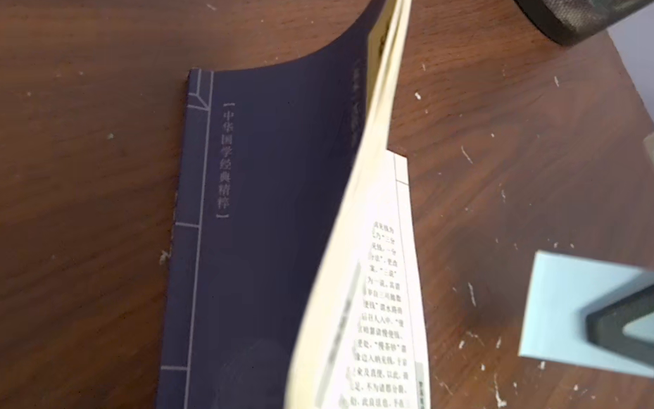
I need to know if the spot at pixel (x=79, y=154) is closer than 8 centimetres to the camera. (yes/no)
no
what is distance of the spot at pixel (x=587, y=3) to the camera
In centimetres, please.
44.0 centimetres
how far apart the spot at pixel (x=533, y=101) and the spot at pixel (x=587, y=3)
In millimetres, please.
110 millimetres
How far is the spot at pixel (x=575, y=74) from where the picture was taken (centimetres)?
48.8 centimetres
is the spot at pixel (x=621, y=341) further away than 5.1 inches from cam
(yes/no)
yes
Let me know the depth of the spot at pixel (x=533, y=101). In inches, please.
16.1 inches
